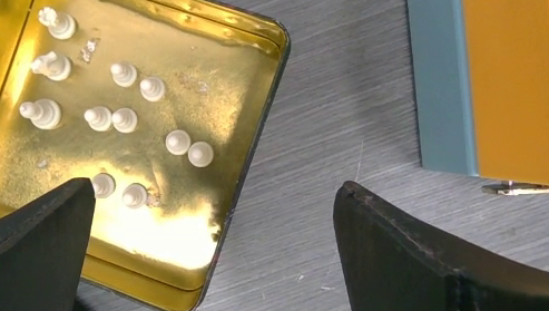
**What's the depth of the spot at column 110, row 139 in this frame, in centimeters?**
~30.3cm.

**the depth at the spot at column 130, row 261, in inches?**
~12.1in.

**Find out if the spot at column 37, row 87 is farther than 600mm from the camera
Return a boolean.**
False

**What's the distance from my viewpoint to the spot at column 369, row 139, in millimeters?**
~315mm.

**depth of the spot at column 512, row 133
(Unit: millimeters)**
~205mm.

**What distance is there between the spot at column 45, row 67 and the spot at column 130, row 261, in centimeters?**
~13.4cm.

